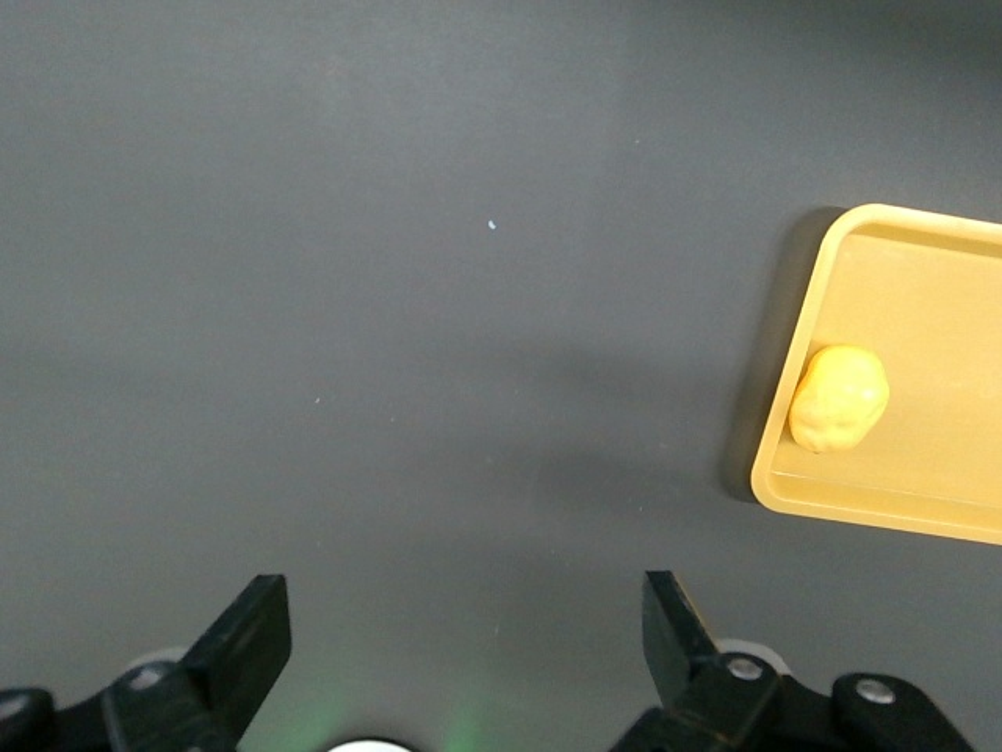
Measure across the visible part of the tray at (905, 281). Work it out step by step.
Actual size ≈ 26.6 cm
Edges: (874, 524), (919, 212)
Apparent size = √((919 - 874)² + (524 - 212)²) = 315 px
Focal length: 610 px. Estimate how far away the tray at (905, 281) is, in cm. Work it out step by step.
Depth = focal length × actual size / apparent size = 610 × 26.6 / 315 = 51.5 cm
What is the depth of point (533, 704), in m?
0.634
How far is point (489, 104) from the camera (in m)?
0.460
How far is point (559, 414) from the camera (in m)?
0.536
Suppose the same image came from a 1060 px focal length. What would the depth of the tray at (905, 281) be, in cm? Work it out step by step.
Depth = focal length × actual size / apparent size = 1060 × 26.6 / 315 = 89.5 cm
